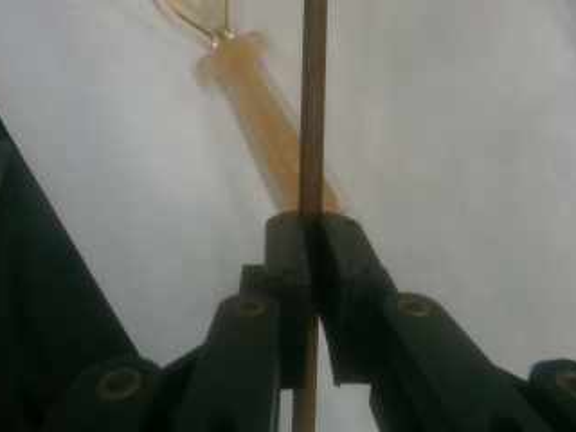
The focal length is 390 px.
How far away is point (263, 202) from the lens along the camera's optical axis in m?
0.158

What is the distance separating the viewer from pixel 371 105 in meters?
0.161

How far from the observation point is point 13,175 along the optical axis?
211 mm

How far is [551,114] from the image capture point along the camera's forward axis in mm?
166

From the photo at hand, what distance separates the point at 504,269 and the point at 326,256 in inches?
4.52

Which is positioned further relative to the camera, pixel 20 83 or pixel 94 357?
pixel 94 357

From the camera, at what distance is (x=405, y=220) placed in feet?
0.533

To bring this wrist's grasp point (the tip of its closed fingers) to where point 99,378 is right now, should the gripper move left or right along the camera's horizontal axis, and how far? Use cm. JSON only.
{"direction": "left", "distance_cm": 3.2}

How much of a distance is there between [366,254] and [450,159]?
0.333 ft

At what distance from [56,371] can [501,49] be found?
26.9 cm

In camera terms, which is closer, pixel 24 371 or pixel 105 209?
pixel 105 209

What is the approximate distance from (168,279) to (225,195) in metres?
0.041

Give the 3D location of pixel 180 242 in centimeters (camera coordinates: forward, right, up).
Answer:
(15.6, -4.3, -1.1)

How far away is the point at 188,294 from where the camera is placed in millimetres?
157

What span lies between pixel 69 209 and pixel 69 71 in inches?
2.16

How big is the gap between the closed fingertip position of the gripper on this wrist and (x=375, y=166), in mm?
63

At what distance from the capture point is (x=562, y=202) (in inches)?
6.57

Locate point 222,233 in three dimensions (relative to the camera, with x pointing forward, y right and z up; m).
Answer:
(0.157, -0.027, -0.007)

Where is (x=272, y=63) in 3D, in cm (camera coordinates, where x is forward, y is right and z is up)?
(15.7, -0.6, 6.1)

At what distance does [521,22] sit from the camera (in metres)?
0.164

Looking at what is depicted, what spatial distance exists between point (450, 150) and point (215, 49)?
0.339ft

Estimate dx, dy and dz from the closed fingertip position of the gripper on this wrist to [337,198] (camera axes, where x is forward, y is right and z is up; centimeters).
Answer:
(4.8, 1.5, 1.4)

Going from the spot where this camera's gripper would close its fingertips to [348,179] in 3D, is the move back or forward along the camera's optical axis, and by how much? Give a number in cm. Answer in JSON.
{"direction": "forward", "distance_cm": 4.8}

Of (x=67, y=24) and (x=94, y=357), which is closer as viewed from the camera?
(x=67, y=24)

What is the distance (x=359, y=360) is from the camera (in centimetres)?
7.4
